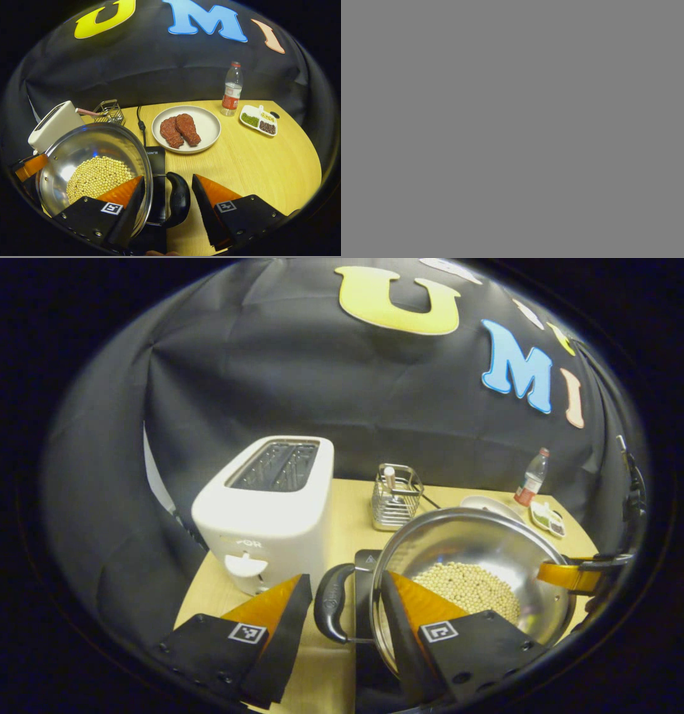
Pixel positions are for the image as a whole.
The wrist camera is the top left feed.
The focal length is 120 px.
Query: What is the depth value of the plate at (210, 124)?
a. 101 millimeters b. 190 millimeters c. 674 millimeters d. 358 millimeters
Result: d
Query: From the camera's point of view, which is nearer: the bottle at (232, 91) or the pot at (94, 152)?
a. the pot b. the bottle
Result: a
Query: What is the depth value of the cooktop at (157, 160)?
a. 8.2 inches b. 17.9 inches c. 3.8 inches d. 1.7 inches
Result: a
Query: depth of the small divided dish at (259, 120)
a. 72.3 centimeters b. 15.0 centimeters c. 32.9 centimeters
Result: c
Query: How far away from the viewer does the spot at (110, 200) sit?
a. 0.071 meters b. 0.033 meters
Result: a
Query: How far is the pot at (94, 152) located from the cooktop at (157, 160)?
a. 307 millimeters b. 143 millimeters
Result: b
